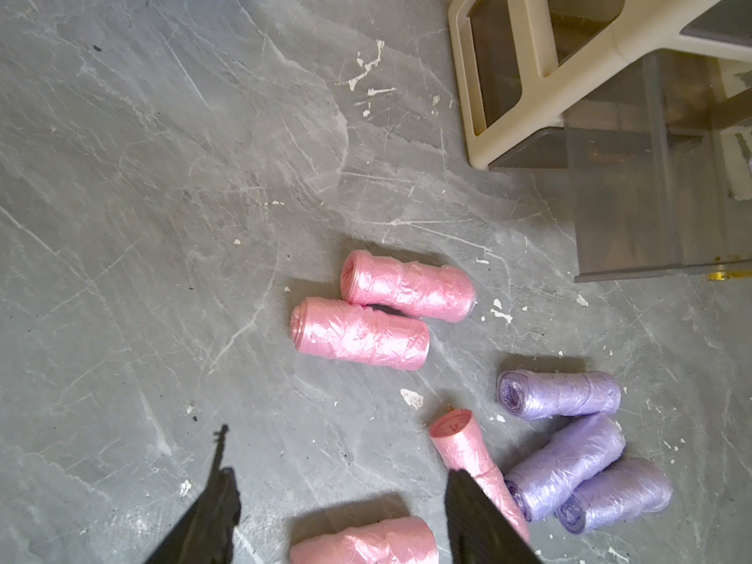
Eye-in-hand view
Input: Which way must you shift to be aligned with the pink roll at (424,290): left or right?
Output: Right
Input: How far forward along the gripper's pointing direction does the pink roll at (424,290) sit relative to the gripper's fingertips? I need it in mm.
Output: 175 millimetres
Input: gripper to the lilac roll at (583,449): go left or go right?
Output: Right
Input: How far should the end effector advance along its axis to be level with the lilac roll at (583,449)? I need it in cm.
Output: 14.3 centimetres
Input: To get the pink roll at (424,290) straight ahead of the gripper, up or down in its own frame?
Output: Down
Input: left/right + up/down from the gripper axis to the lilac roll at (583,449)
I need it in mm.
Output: Right 202 millimetres, then down 154 millimetres
